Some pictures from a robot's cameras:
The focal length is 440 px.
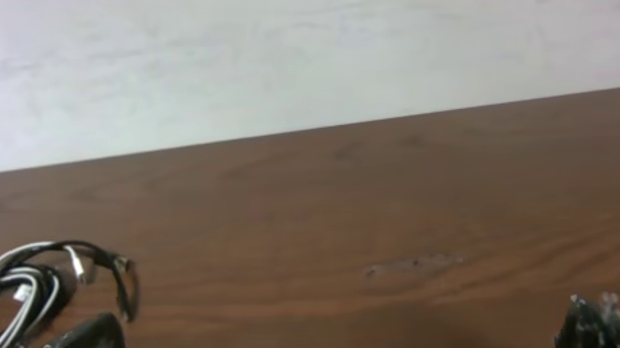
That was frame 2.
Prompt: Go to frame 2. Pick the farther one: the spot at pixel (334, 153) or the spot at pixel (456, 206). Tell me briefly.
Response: Farther: the spot at pixel (334, 153)

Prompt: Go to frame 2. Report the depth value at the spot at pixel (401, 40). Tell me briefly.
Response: The depth is 0.564 m.

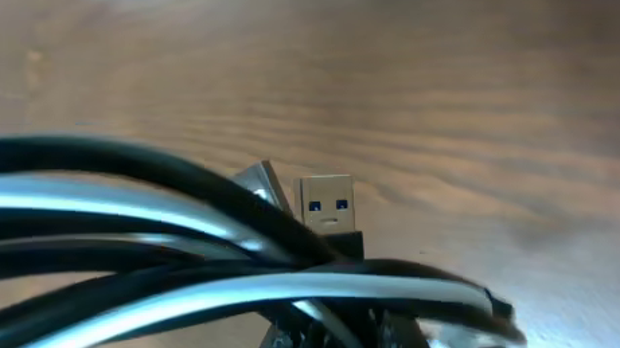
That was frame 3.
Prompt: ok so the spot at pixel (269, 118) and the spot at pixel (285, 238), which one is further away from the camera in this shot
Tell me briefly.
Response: The spot at pixel (269, 118) is further.

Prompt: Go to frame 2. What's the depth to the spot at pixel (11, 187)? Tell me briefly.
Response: I'd say 0.600 m.

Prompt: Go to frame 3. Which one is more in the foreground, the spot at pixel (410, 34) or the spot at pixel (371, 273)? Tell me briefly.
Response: It's the spot at pixel (371, 273).

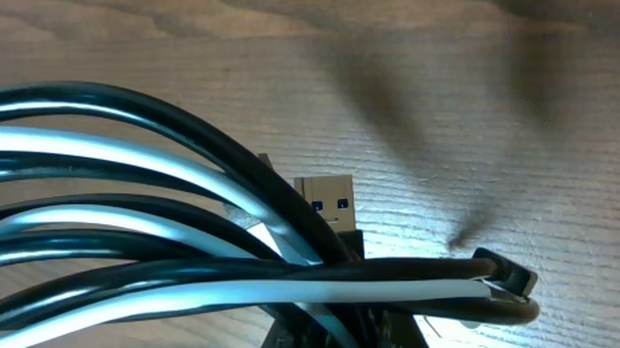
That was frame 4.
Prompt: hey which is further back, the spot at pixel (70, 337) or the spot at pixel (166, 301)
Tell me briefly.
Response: The spot at pixel (70, 337) is further away.

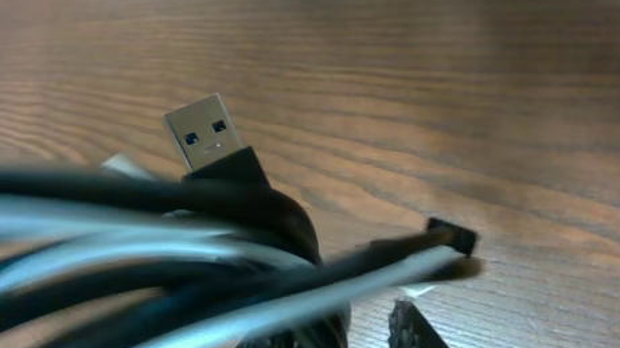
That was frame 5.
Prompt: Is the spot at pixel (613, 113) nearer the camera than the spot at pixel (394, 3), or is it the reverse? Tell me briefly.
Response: The spot at pixel (613, 113) is the nearer one.

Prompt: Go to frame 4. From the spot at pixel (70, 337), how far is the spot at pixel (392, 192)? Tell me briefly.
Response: Around 0.274 m, point to point.

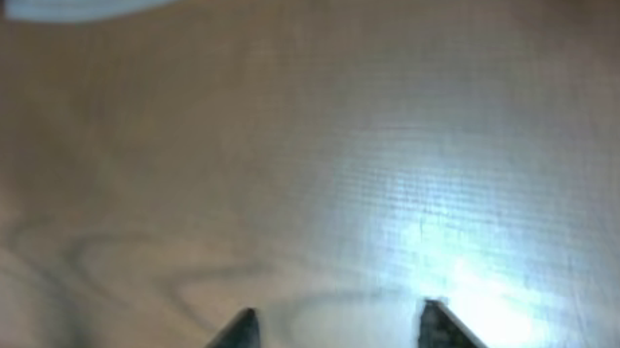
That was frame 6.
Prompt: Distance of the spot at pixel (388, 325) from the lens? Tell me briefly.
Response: I'd estimate 0.236 m.

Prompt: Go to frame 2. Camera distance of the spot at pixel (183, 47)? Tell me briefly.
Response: Approximately 0.575 m.

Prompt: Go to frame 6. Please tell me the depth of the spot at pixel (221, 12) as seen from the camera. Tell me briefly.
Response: It's about 0.235 m away.

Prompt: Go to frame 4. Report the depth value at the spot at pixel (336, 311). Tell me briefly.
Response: About 0.087 m from the camera.

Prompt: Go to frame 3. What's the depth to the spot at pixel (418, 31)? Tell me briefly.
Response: Looks like 0.280 m.

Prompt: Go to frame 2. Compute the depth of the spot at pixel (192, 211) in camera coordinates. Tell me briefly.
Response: 0.474 m or so.

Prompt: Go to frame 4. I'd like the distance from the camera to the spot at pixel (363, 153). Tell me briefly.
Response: About 0.209 m.

